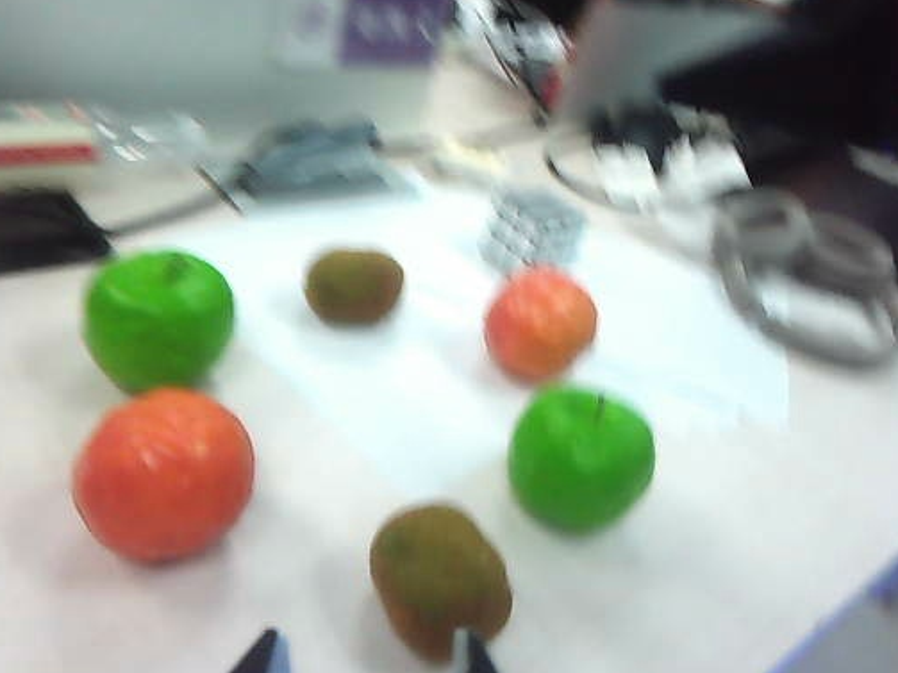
Operator: Suppose a hand passes sideways just in front of the lens, blocking the green apple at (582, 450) later than the kiwi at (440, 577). From which side, right or left, did it enter?
Robot: left
Operator: With y measured upward from the image's bottom edge, is the y of the kiwi greater than the y of the green apple?
Robot: no
Operator: Suppose the green apple and the kiwi switched positions. On which side of the green apple would the kiwi then be, right or left?
Robot: right
